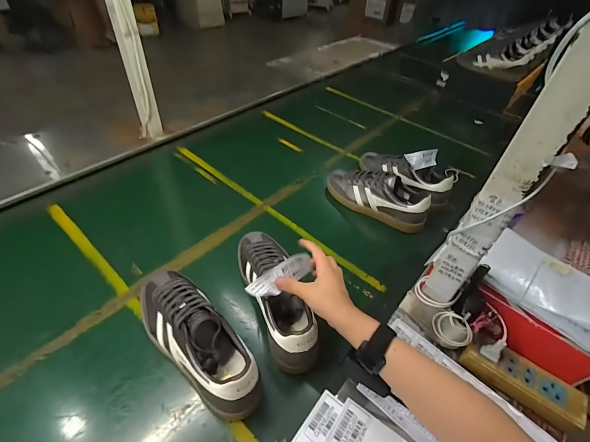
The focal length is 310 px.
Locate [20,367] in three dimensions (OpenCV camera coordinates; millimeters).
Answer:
(-418, 223, 475)

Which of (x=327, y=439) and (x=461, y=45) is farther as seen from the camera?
(x=461, y=45)

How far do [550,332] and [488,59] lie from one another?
3.939ft

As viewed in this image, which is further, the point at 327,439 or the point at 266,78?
the point at 266,78

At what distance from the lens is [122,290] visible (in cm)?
57.4

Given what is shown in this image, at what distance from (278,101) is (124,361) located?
0.953 metres

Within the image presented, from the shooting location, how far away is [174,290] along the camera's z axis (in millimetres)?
507

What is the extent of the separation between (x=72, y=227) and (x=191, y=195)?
0.494 m

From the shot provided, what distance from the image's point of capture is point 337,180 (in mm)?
796

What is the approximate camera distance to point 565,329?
0.420 meters

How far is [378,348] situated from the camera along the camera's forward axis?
385 millimetres

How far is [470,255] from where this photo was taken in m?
0.405

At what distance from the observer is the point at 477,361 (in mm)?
471

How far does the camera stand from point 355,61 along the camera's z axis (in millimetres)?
1498

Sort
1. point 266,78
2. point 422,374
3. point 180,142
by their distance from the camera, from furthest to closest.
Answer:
point 266,78 → point 180,142 → point 422,374

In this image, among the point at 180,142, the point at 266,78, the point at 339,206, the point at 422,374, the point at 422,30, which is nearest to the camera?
the point at 422,374

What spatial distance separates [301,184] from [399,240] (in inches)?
11.32

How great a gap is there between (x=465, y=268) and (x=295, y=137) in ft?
2.669

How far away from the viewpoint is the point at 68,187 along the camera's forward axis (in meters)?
0.751

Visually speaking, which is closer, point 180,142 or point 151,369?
point 151,369

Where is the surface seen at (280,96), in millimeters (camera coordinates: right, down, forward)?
(-55, -472, 1186)

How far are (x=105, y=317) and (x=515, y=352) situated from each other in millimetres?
666

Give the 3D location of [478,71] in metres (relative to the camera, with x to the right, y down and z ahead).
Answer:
(0.726, -0.590, 1.233)
